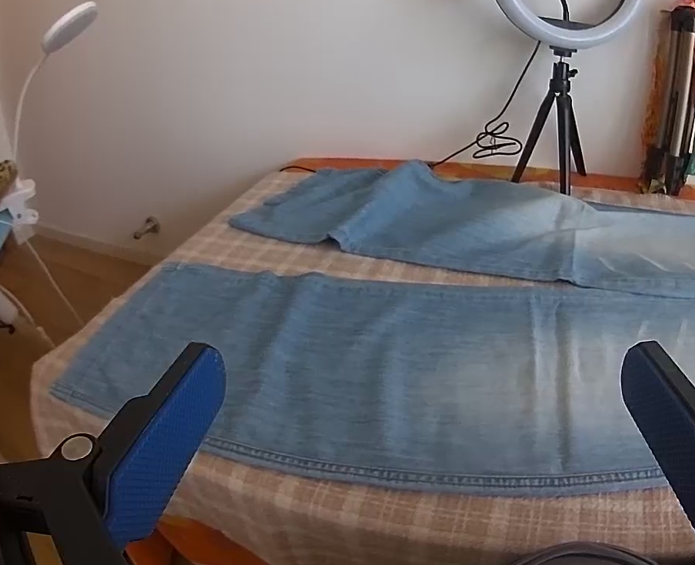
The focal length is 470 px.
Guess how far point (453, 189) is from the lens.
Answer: 25.7 inches
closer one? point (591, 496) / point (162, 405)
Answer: point (162, 405)
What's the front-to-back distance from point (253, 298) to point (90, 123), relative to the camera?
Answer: 23.4 inches
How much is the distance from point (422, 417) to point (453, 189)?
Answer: 15.5 inches
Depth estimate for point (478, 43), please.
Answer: 26.1 inches
